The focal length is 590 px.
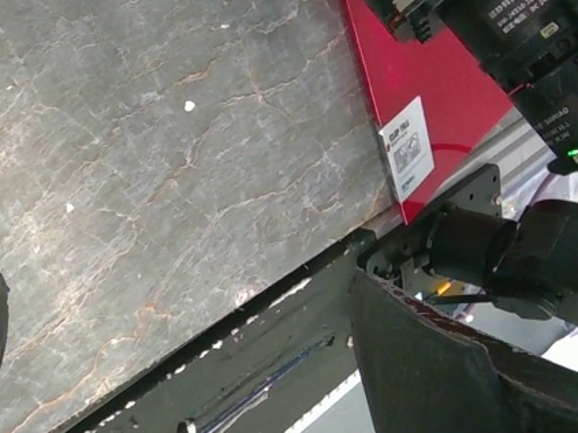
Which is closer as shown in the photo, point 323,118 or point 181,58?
point 181,58

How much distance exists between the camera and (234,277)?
16.48 inches

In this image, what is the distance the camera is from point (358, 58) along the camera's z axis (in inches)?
18.05

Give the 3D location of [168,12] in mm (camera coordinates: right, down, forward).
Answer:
(-70, -119, 339)

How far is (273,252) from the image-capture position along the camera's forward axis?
441mm

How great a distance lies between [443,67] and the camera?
525mm

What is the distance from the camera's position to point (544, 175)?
0.704 meters

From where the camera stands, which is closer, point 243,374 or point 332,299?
point 243,374

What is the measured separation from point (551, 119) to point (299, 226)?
0.631 ft

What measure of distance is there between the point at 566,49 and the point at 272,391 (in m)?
0.306

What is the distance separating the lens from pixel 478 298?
0.569 m

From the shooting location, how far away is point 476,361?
95 mm

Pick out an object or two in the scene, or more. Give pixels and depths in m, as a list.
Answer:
- folder [431,86]: 0.521 m

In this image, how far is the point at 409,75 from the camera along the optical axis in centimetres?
49.9

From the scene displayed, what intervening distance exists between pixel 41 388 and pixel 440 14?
30.4 cm

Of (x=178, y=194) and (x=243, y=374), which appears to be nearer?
(x=178, y=194)

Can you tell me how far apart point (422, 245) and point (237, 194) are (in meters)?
0.212

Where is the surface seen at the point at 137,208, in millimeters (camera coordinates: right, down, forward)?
(-92, -5, 351)
